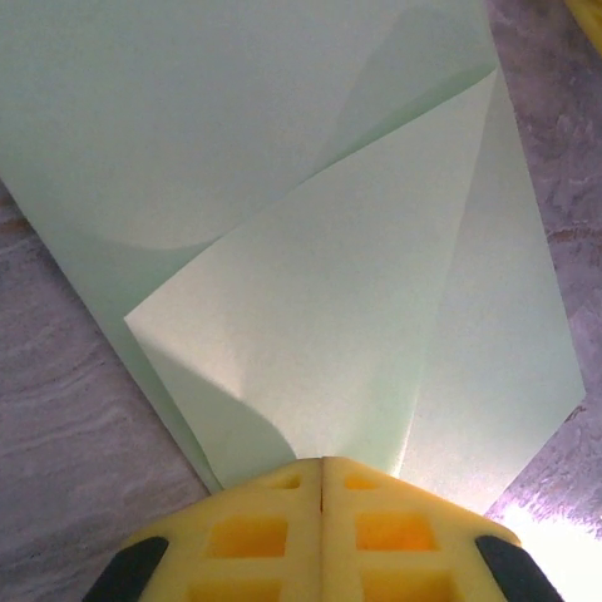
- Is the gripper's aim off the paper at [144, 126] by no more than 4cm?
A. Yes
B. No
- B
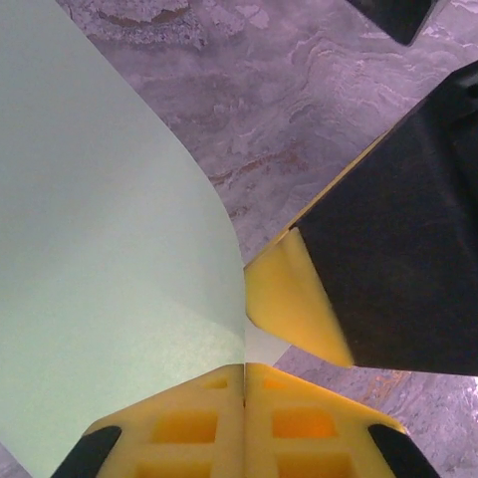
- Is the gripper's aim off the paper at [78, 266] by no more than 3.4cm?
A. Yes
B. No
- B
